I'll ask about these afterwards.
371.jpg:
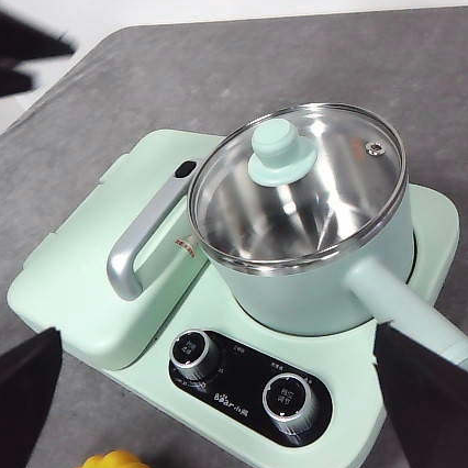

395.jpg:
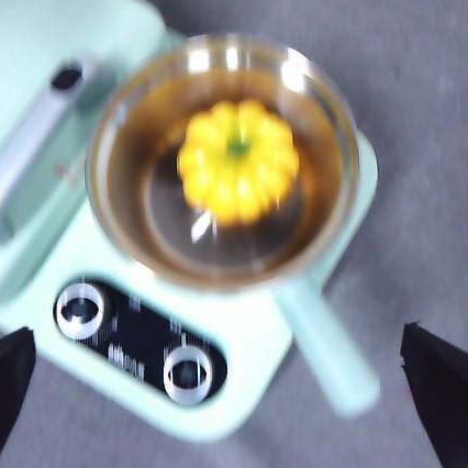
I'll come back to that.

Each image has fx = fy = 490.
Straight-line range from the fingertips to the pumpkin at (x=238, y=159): 20.1 cm.
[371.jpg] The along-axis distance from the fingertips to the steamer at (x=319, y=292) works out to 17.8 cm.
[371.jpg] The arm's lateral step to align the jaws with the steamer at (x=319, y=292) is 6.5 cm right.
